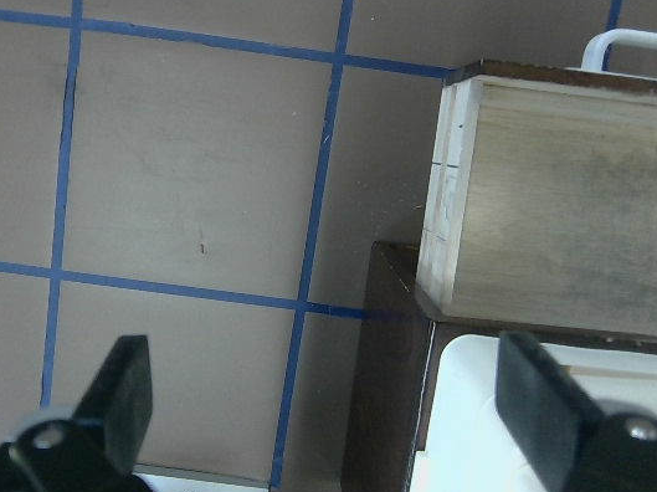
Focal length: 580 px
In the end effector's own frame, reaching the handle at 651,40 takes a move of 0.223 meters to the right, 0.095 meters up and 0.246 meters forward.
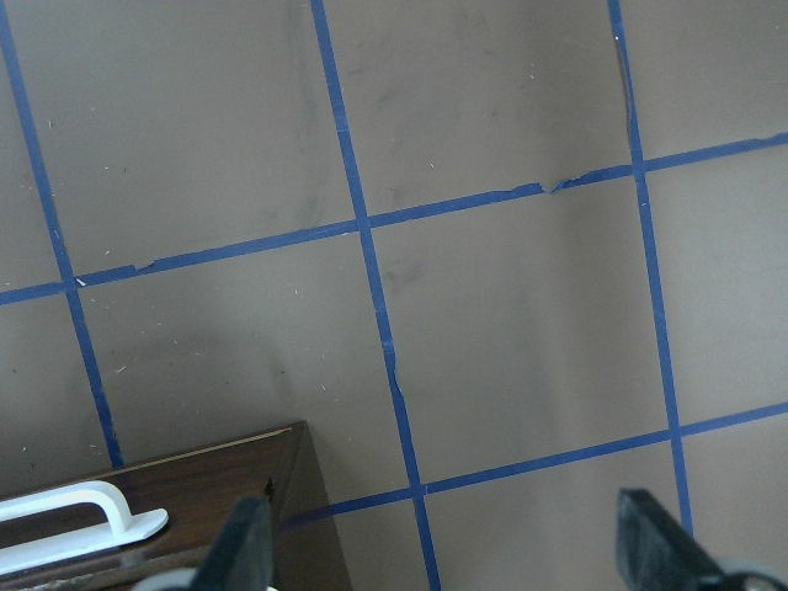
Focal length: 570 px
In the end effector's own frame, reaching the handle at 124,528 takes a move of 0.181 meters to the left, 0.104 meters down and 0.180 meters forward.
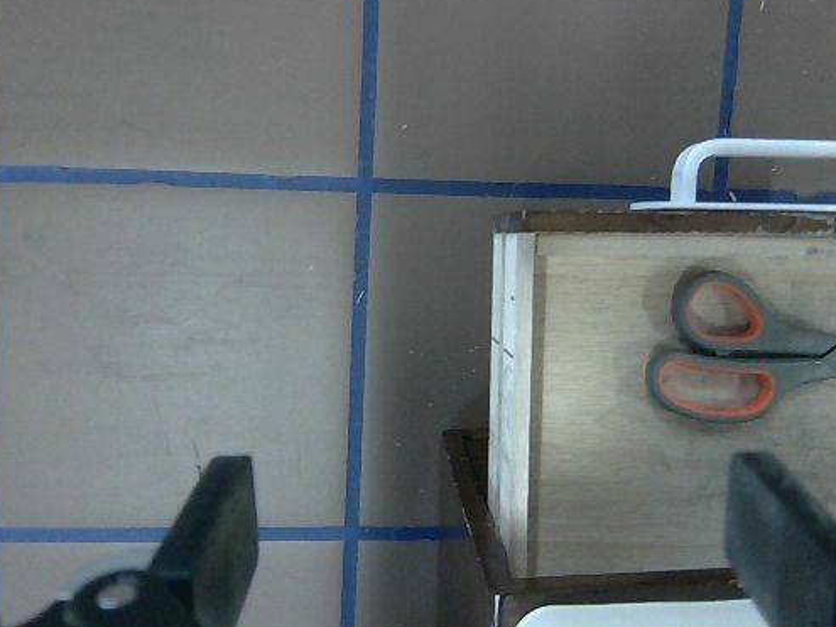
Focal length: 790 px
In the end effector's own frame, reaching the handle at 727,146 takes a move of 0.121 meters to the right, 0.051 meters up and 0.229 meters forward.
